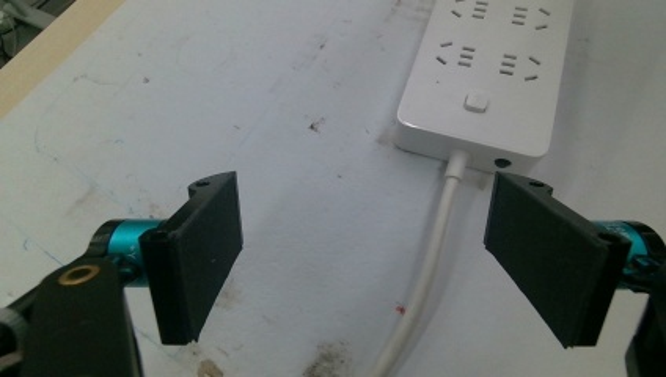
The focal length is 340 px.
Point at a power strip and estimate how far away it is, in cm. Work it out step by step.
Position in the image: (479, 98)
Endpoints: (414, 65), (558, 90)
Span in pixels = sqrt((558 - 414)**2 + (90 - 65)**2) = 146 px
Real span ~ 8.5 cm
Distance from the camera = focal length * real span / span in pixels = 340 * 8.5 / 146 = 19.8 cm
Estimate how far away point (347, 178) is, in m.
0.223
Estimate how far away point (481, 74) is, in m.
0.209
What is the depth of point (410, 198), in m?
0.212
